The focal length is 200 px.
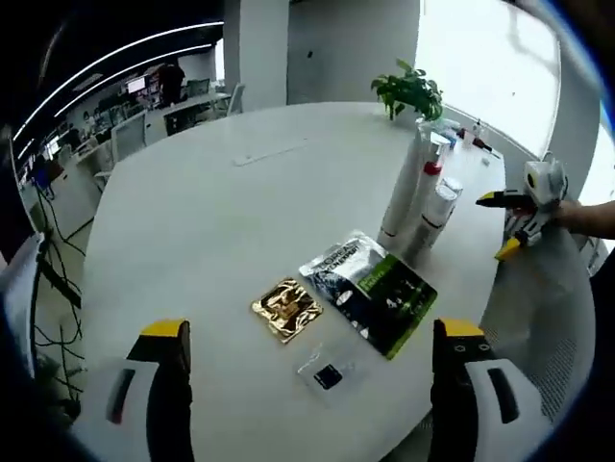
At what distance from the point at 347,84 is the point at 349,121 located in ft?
7.501

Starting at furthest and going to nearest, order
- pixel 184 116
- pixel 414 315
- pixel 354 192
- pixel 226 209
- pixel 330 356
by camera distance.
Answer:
pixel 184 116 → pixel 354 192 → pixel 226 209 → pixel 414 315 → pixel 330 356

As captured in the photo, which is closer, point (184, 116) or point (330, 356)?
point (330, 356)

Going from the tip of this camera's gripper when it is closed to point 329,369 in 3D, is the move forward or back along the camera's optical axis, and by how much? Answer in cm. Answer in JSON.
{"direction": "forward", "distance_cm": 4.8}

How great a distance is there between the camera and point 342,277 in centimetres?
24.9

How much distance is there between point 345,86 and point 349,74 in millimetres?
201

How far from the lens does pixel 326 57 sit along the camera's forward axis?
7.486ft

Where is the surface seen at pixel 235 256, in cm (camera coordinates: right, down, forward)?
(-10.6, 3.7, 27.1)

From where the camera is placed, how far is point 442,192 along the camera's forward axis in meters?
0.196

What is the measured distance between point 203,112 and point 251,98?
706 mm

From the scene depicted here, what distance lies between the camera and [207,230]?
30.4 centimetres

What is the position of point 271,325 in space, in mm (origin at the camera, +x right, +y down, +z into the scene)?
(-44, 106, 205)

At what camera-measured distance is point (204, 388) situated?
14.1cm

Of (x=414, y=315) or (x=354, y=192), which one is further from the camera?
(x=354, y=192)

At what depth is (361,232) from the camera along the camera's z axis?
0.311 m

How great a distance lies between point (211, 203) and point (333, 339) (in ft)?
1.036

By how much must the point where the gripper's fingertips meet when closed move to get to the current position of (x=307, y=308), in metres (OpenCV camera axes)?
(-0.003, 0.040, 0.098)

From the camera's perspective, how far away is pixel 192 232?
0.981 ft

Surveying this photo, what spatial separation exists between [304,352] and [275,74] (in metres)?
3.213

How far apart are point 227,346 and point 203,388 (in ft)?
0.196

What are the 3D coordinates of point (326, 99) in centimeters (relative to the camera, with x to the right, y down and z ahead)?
(23.6, -207.7, 275.7)

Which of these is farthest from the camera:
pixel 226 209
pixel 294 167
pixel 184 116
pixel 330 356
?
pixel 184 116

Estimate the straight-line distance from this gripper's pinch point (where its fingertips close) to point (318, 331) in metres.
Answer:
0.100

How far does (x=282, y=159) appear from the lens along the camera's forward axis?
0.486m

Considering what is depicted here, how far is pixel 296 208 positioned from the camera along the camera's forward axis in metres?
0.350

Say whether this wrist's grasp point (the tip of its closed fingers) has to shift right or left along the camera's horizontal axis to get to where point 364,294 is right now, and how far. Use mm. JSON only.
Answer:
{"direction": "right", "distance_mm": 67}

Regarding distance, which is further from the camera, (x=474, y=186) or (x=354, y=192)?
(x=474, y=186)
